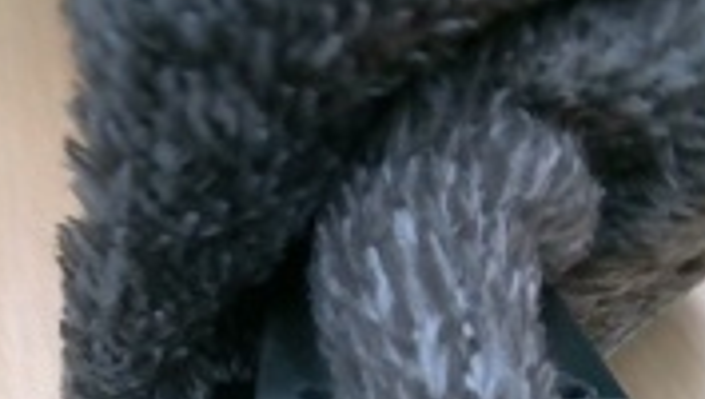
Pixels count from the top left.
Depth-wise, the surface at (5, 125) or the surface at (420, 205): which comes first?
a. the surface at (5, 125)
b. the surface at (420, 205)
b
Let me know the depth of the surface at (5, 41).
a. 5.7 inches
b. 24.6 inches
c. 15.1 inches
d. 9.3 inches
d
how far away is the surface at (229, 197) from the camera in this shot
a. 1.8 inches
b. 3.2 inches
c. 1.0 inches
b
